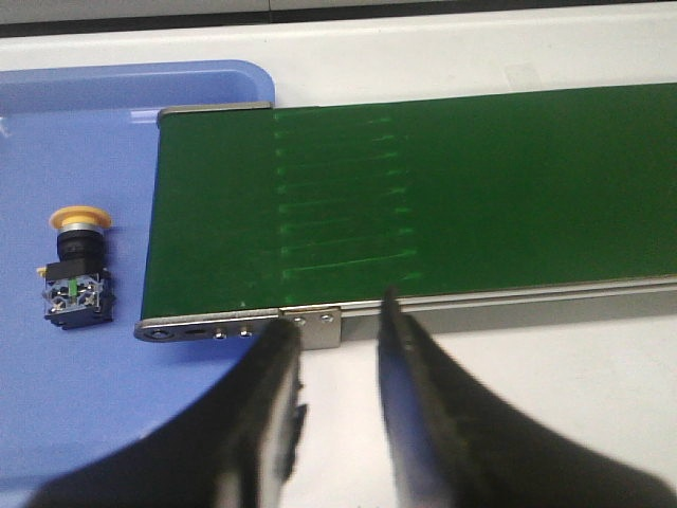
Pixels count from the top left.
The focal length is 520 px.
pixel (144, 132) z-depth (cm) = 43
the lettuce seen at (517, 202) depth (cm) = No lettuce in this image
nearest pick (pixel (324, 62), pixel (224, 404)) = pixel (224, 404)
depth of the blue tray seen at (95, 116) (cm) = 44
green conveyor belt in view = Yes
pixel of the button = (74, 270)
